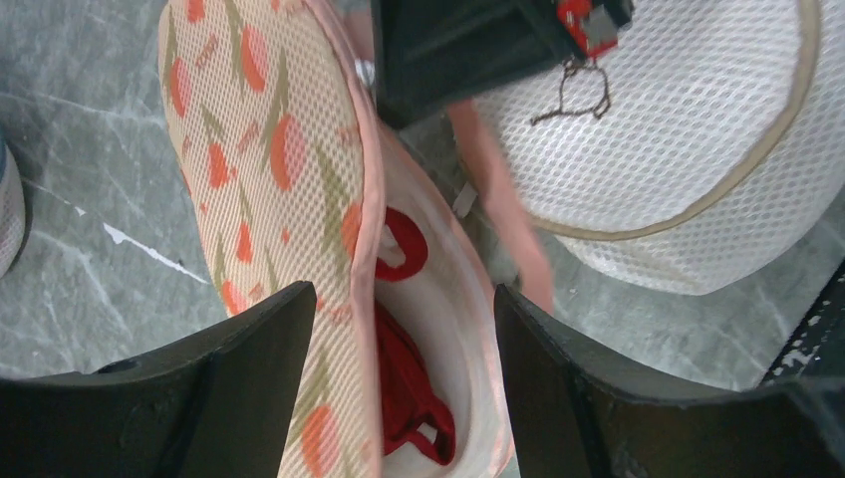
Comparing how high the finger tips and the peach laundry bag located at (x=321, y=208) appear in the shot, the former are lower.
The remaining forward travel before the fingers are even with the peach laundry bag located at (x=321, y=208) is 3.6 centimeters.
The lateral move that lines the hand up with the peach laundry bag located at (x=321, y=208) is 3.4 centimeters to the left.
